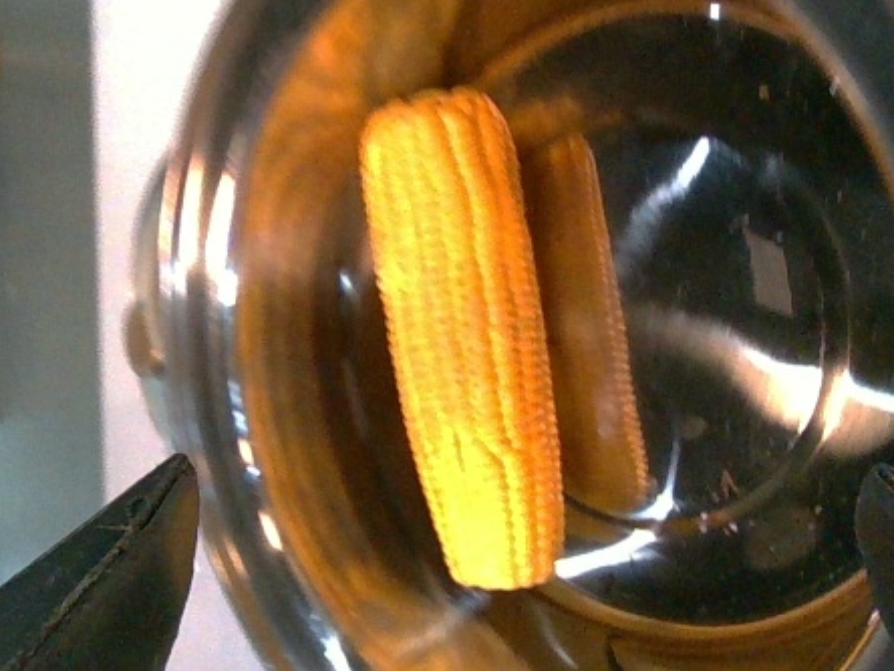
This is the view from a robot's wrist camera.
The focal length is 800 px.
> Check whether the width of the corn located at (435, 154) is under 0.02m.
No
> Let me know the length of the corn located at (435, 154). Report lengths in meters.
0.150
